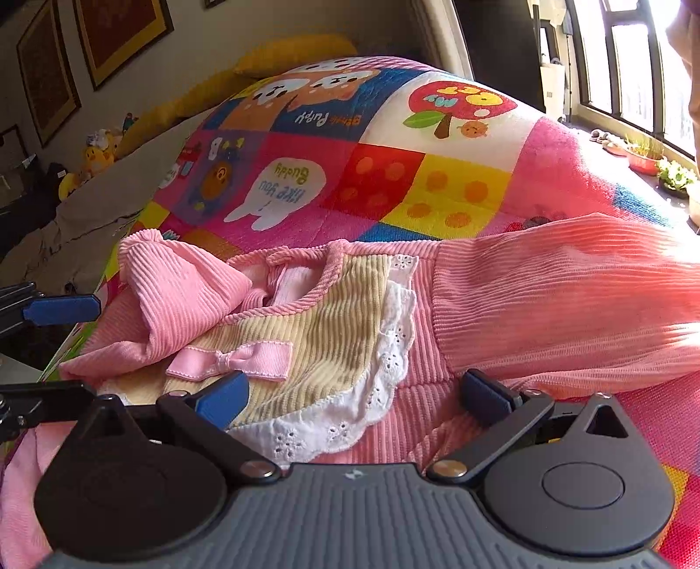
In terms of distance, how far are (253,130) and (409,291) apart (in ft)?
1.51

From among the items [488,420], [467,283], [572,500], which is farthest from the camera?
[467,283]

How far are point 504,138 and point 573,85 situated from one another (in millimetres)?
3473

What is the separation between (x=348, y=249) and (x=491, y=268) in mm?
99

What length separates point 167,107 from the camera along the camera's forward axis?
1.06 m

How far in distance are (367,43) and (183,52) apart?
33.41 inches

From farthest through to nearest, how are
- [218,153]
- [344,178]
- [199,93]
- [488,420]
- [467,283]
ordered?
[199,93], [218,153], [344,178], [467,283], [488,420]

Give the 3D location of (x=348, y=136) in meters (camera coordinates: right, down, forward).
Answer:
(-0.006, -0.198, 0.369)

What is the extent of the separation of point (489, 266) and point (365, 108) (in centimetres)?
29.7

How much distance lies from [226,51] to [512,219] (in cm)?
138.0

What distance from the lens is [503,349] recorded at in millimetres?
147

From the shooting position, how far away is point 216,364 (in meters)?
0.18

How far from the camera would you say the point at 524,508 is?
1.59 inches

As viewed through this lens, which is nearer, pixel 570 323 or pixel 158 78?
pixel 570 323

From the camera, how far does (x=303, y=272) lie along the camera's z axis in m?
0.24

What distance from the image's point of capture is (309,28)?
0.91 metres

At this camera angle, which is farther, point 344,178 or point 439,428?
point 344,178

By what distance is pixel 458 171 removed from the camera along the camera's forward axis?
0.922 feet

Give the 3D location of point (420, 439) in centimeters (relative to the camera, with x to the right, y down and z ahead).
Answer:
(2.8, 6.0, 12.7)

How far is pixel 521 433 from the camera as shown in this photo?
0.07 meters

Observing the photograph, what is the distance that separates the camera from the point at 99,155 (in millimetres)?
1268

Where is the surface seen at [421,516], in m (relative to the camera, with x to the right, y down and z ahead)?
(0.011, 0.035, 0.042)

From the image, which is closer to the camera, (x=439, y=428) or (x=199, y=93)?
(x=439, y=428)
